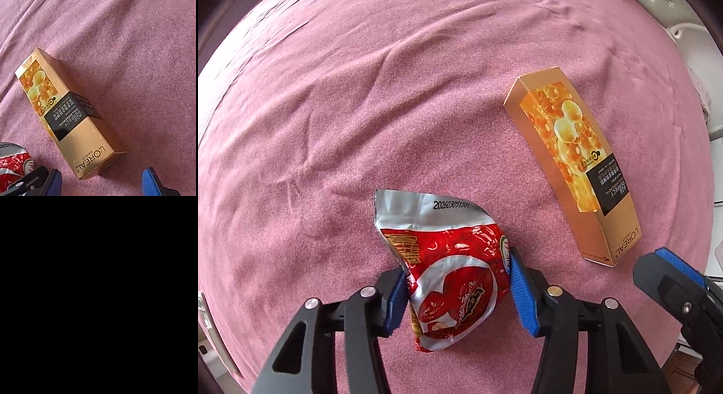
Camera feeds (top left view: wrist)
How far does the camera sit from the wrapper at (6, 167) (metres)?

Roughly 0.175 m.

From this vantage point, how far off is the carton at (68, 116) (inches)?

Roughly 6.0 in.

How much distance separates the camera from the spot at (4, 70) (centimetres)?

Around 25.3 cm.

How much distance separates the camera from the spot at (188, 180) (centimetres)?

Approximately 13.4 cm.

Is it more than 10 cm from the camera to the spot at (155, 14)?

Yes.

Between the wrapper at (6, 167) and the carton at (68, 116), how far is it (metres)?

About 0.091 m apart.

